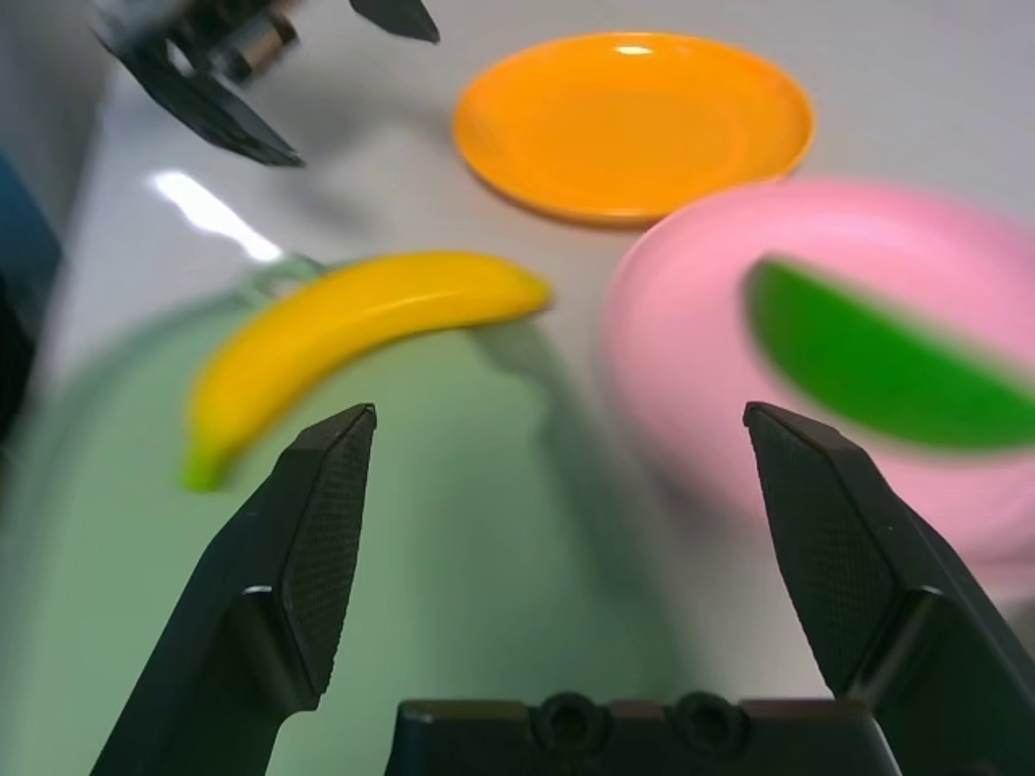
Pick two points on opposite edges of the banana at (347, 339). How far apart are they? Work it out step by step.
Actual size ≈ 13.9 cm
Endpoints: (189, 427), (496, 257)
Size in the image = √((496 − 189)² + (427 − 257)²) = 351 px
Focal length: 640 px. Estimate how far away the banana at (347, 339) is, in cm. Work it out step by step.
Depth = focal length × actual size / size in the image = 640 × 13.9 / 351 = 25.3 cm
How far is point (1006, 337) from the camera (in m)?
0.25
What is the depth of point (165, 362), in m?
0.28
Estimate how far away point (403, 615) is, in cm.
20.6
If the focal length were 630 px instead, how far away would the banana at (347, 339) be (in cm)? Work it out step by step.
Depth = focal length × actual size / size in the image = 630 × 13.9 / 351 = 24.9 cm
